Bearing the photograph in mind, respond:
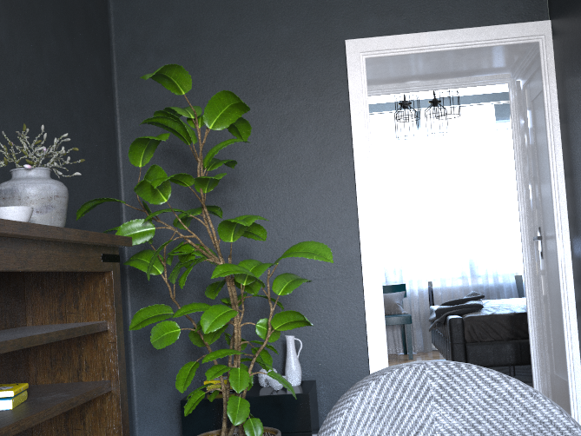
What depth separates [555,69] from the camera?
13.9 ft

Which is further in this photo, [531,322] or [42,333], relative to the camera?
[531,322]

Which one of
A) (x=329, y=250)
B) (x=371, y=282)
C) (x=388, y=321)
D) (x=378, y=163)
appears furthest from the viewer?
(x=378, y=163)

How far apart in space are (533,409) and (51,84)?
3.00 m

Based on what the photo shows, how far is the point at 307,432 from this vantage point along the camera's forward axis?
3766 mm

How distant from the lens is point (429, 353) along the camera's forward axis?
8510 millimetres

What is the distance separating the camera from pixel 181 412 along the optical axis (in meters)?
3.83

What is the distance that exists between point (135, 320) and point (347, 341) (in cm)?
132

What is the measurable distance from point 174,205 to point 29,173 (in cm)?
181

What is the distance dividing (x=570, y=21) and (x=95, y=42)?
251 cm

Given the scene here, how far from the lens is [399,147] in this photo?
8.85m

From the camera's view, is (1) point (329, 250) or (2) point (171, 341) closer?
(1) point (329, 250)

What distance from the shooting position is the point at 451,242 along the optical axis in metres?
8.71

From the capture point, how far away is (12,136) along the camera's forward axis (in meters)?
3.17

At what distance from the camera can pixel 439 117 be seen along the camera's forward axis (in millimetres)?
7539

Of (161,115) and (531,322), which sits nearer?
(161,115)

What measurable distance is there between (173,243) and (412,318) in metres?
4.82

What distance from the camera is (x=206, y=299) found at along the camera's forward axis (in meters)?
4.39

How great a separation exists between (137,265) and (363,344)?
1.42 m

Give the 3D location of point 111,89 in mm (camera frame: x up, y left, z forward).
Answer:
(739, 1033, 4492)

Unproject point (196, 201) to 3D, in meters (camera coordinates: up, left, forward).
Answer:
(0.10, 0.54, 4.44)

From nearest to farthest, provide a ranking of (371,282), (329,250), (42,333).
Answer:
(42,333), (329,250), (371,282)

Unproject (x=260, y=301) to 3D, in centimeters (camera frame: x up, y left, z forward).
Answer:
(-48, 17, 436)
